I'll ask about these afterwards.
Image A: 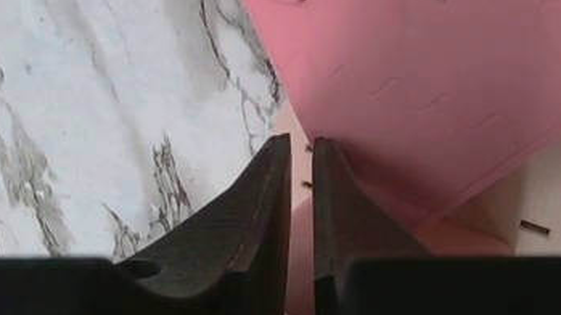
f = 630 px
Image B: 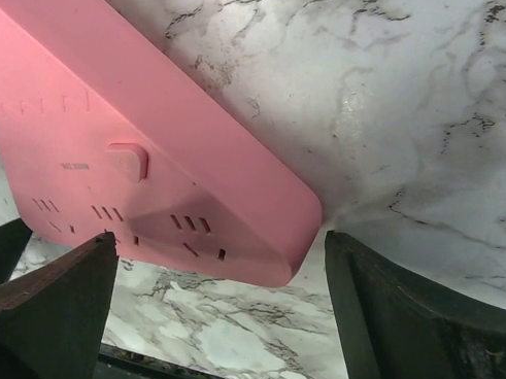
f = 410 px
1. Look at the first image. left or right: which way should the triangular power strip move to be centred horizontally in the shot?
left
